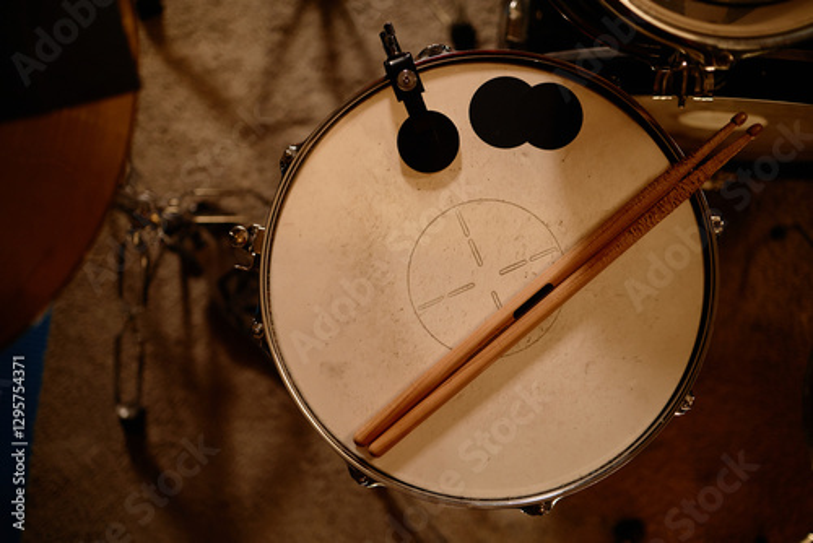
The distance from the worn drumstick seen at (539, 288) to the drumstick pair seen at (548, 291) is 10 mm.
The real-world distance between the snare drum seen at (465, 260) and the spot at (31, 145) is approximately 339 mm.
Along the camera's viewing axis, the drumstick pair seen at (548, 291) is 581 mm out.
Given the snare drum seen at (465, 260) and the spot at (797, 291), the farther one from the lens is the spot at (797, 291).
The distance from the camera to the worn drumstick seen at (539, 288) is 576 mm.
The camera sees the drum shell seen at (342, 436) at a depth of 593 mm.
